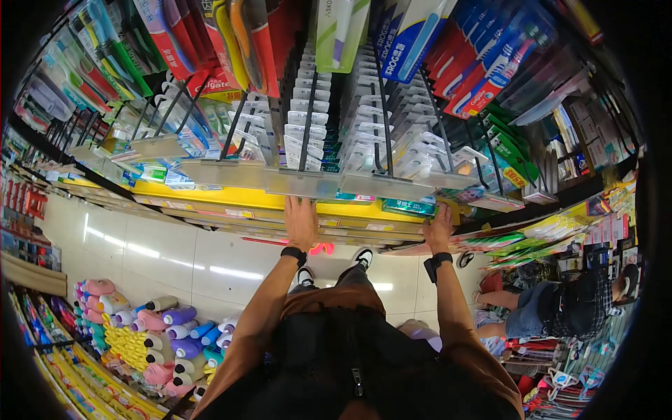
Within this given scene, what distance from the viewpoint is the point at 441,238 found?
0.492 meters

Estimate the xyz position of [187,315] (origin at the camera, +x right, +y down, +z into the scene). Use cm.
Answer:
(-84.5, 67.5, 100.8)

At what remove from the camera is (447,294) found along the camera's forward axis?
1.294ft

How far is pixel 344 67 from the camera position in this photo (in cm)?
20.3

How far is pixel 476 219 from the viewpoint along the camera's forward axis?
65.2 cm

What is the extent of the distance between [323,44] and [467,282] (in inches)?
69.11

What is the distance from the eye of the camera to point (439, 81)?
222 millimetres

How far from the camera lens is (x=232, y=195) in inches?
22.65

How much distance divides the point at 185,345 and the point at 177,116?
123.5cm

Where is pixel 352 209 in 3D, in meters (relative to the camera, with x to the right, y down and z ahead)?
(0.078, 0.009, 0.592)

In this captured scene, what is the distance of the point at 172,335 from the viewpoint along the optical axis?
2.670ft

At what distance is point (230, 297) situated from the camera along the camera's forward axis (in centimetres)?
119.3

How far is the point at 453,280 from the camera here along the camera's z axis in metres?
0.410

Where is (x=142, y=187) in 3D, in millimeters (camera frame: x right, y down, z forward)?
(-621, -63, 541)
